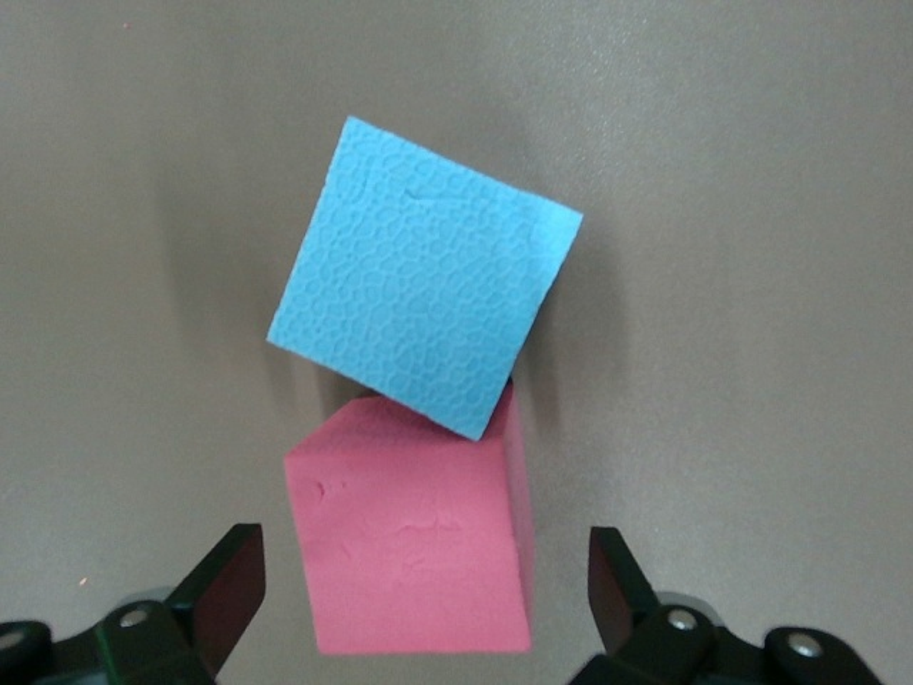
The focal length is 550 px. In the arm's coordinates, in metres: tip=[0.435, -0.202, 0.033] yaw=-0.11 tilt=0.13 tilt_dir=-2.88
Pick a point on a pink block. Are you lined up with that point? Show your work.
Pink block: at (414, 517)
Where the gripper would land: (426, 557)
Error right in the image ≈ 0.001 m
Error up in the image ≈ 0.022 m
Image right, in the arm's axes = (cos(yaw), sin(yaw)) = (cos(-0.11), sin(-0.11)) = (0.994, -0.110)
Image up, in the arm's axes = (-sin(yaw), cos(yaw)) = (0.110, 0.994)
Move = error right · image right + error up · image up = 0.001 · (0.994, -0.110) + 0.022 · (0.110, 0.994) = (0.003, 0.022) m
New position = tip + move = (0.435, -0.202) + (0.003, 0.022) = (0.438, -0.180) m
Length of the move = √(0.003² + 0.022²) = 0.022 m
Lined up (within 0.02 m)? 0.022 ≥ 0.02, so no
